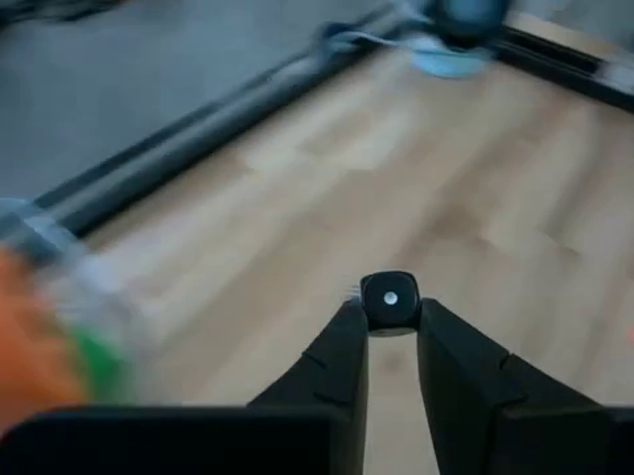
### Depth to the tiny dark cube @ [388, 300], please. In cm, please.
10.0

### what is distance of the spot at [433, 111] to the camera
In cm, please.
52.1

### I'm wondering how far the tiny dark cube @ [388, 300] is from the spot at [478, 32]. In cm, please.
50.7

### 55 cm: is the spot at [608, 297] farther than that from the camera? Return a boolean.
False

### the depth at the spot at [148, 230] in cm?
40.3

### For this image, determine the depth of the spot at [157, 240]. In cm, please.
39.5

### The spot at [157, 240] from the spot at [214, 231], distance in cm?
5.0

